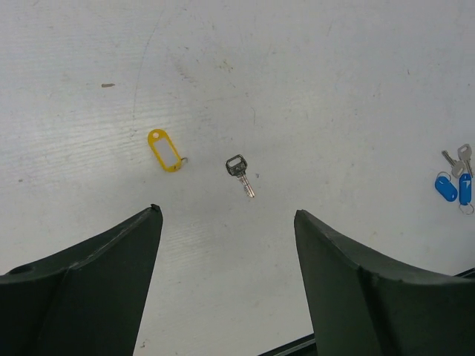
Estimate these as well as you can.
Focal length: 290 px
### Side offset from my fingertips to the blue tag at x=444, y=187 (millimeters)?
Something like 305 millimeters right.

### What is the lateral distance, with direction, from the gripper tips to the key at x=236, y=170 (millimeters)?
Something like 3 millimeters right.

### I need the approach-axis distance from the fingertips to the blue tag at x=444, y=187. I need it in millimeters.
Around 182 millimeters forward.

